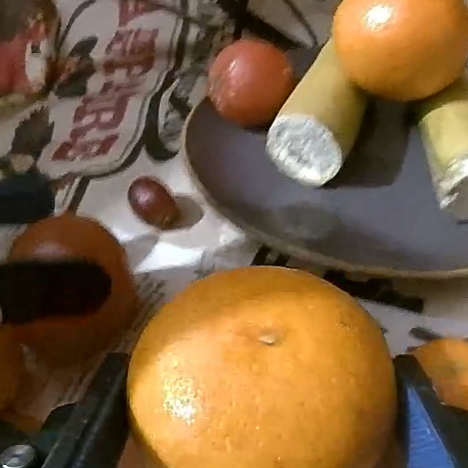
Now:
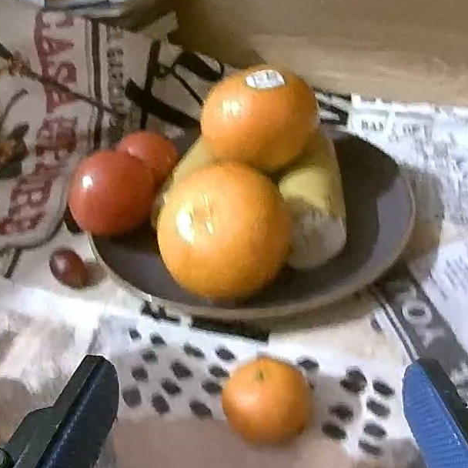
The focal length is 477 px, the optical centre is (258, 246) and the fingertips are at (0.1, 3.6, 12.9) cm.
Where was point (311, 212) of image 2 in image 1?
out of view
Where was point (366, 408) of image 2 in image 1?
out of view
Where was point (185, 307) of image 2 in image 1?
[317, 258]
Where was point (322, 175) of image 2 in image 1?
out of view
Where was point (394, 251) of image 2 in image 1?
out of view
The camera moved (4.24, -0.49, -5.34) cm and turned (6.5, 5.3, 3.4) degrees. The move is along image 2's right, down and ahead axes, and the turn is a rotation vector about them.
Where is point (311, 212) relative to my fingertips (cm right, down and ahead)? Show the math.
Match in image 1: out of view, so can't triangulate
Depth ≈ 23.6 cm
Right of the camera = (x − centre x) × depth / focal length = (311 − 258) × 23.6 / 477 = 2.6 cm
Down from the camera = (y − centre y) × depth / focal length = (212 − 246) × 23.6 / 477 = -1.7 cm
Offset = (right, down, depth) − fingertips = (2.6, -1.7, 23.6) − (0.1, 3.6, 12.9) = (2.5, -5.3, 10.7) cm
Would closing now pinch that exact spot? no
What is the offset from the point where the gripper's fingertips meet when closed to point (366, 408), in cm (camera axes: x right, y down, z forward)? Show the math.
Match in image 1: out of view, so can't triangulate
Depth ≈ 18.7 cm
Right of the camera ≈ 4.5 cm
Down from the camera ≈ 6.7 cm
Offset = (right, down, depth) − fingertips = (4.5, 6.7, 18.7) − (0.1, 3.6, 12.9) = (4.4, 3.1, 5.8) cm
Would closing now pinch that exact spot? no
